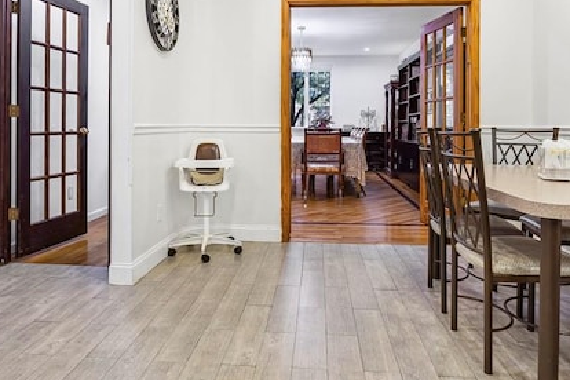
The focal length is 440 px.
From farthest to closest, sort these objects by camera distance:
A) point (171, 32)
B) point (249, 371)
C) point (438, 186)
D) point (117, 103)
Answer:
point (171, 32), point (117, 103), point (438, 186), point (249, 371)

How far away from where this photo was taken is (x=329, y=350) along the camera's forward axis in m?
2.00

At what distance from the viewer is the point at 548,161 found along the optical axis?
6.53ft

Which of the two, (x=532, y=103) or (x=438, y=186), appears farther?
(x=532, y=103)

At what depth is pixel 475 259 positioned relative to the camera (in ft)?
6.24

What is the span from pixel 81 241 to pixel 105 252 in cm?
46

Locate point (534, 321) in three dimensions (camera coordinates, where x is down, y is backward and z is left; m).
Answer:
(0.65, -2.27, -1.25)

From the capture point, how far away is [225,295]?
2654mm

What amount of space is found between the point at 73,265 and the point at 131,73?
4.81ft

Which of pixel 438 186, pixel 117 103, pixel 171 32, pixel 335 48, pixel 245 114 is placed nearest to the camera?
pixel 438 186

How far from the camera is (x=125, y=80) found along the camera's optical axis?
9.00ft

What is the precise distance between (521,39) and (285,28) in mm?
2008

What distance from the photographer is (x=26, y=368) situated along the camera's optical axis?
72.7 inches

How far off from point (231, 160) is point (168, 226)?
28.5 inches

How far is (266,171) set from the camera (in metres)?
3.93

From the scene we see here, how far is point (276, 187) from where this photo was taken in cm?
393

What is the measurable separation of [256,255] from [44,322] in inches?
61.9

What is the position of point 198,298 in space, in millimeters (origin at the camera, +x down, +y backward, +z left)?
(613, -2611, 495)

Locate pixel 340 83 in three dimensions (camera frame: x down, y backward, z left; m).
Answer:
(-2.37, -9.55, -1.23)

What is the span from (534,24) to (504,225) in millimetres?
2165

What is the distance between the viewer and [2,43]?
304cm

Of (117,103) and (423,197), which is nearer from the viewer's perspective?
(117,103)

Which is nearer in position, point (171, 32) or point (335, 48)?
point (171, 32)
